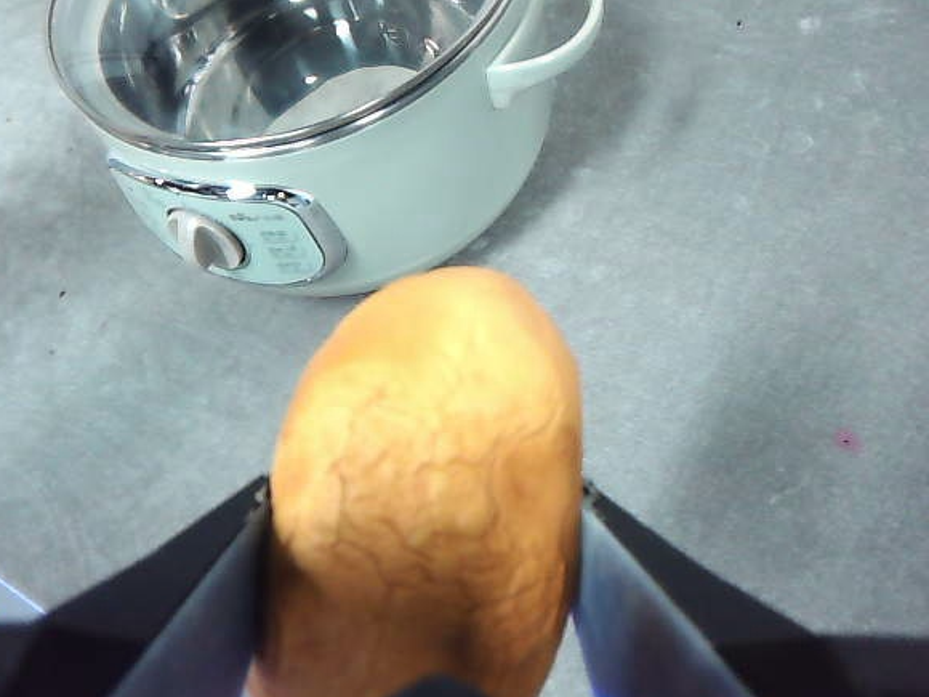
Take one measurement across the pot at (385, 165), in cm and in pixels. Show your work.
Physical size ~ 22.1 cm
Opposite edges: (100, 133), (545, 133)
Apparent size = 545 - 100 = 445 px
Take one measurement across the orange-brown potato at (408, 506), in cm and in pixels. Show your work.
Physical size ~ 4.7 cm
Opposite edges: (270, 492), (579, 524)
Apparent size = sqrt((579 - 270)**2 + (524 - 492)**2) = 311 px
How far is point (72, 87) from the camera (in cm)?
34.0
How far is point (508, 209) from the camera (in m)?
0.431
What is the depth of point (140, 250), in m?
0.468
